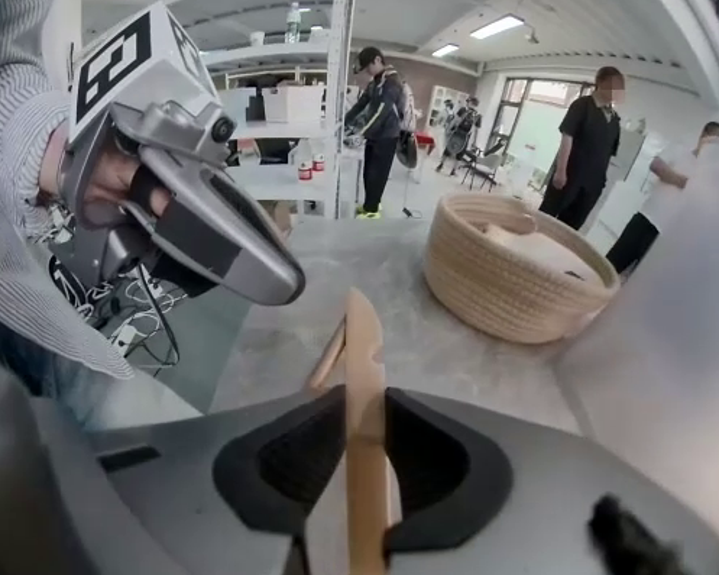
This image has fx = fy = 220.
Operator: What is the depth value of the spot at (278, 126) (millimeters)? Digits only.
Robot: 1045
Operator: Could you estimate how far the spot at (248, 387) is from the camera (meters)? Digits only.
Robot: 0.158
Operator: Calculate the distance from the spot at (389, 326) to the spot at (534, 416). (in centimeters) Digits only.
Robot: 15.7
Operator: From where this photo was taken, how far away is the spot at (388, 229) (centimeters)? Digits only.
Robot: 30.8
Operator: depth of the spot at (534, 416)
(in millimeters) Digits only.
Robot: 141
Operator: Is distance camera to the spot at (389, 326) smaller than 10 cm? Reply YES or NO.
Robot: NO
